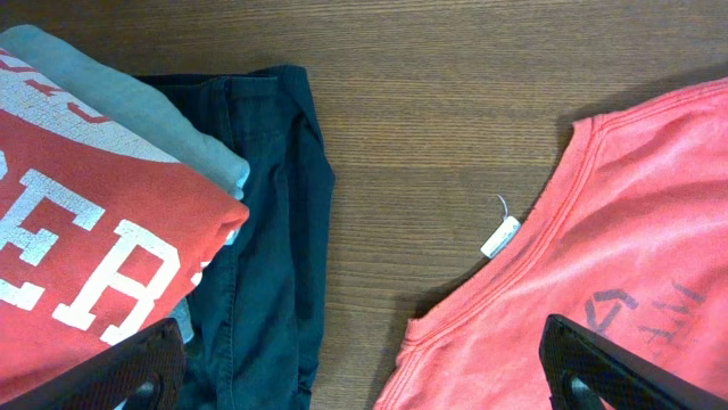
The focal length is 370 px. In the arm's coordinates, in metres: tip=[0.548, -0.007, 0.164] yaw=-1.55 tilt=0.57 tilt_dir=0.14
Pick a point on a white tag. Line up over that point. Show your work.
White tag: at (506, 231)
Spot straight below the gripper: (382, 281)
Gap right in the image ≈ 0.085 m
Gap up in the image ≈ 0.034 m
Image right, in the arm's axes = (cos(yaw), sin(yaw)) = (cos(-1.55), sin(-1.55)) = (0.021, -1.000)
Image up, in the arm's axes = (-sin(yaw), cos(yaw)) = (1.000, 0.021)
Move = gap right * image right + gap up * image up = 0.085 * (0.021, -1.000) + 0.034 * (1.000, 0.021) = (0.036, -0.084) m
New position = tip + move = (0.548, -0.007) + (0.036, -0.084) = (0.584, -0.091) m
Length of the move = sqrt(0.036^2 + (-0.084)^2) = 0.091 m
Lined up to begin with (within 0.02 m)? 0.091 >= 0.02, so no
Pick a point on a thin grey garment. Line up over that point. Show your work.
Thin grey garment: at (109, 90)
Spot straight below the gripper: (382, 281)
Gap right in the image ≈ -0.148 m
Gap up in the image ≈ 0.107 m
Image right, in the arm's axes = (cos(yaw), sin(yaw)) = (cos(-1.55), sin(-1.55)) = (0.021, -1.000)
Image up, in the arm's axes = (-sin(yaw), cos(yaw)) = (1.000, 0.021)
Move = gap right * image right + gap up * image up = -0.148 * (0.021, -1.000) + 0.107 * (1.000, 0.021) = (0.104, 0.150) m
New position = tip + move = (0.548, -0.007) + (0.104, 0.150) = (0.652, 0.143) m
Length of the move = sqrt(0.104^2 + 0.150^2) = 0.183 m
Lined up to begin with (within 0.02 m)? 0.183 >= 0.02, so no
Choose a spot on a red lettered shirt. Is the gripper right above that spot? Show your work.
Red lettered shirt: at (612, 261)
Spot straight below the gripper: (382, 281)
Gap right in the image ≈ 0.153 m
Gap up in the image ≈ 0.015 m
Image right, in the arm's axes = (cos(yaw), sin(yaw)) = (cos(-1.55), sin(-1.55)) = (0.021, -1.000)
Image up, in the arm's axes = (-sin(yaw), cos(yaw)) = (1.000, 0.021)
Move = gap right * image right + gap up * image up = 0.153 * (0.021, -1.000) + 0.015 * (1.000, 0.021) = (0.018, -0.153) m
New position = tip + move = (0.548, -0.007) + (0.018, -0.153) = (0.566, -0.160) m
Length of the move = sqrt(0.018^2 + (-0.153)^2) = 0.154 m
Lined up (within 0.02 m)? 0.154 >= 0.02, so no
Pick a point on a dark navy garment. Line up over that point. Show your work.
Dark navy garment: at (256, 300)
Spot straight below the gripper: (382, 281)
Gap right in the image ≈ -0.075 m
Gap up in the image ≈ -0.009 m
Image right, in the arm's axes = (cos(yaw), sin(yaw)) = (cos(-1.55), sin(-1.55)) = (0.021, -1.000)
Image up, in the arm's axes = (-sin(yaw), cos(yaw)) = (1.000, 0.021)
Move = gap right * image right + gap up * image up = -0.075 * (0.021, -1.000) + (-0.009) * (1.000, 0.021) = (-0.011, 0.075) m
New position = tip + move = (0.548, -0.007) + (-0.011, 0.075) = (0.537, 0.068) m
Length of the move = sqrt((-0.011)^2 + 0.075^2) = 0.076 m
Lined up to begin with (within 0.02 m)? 0.076 >= 0.02, so no
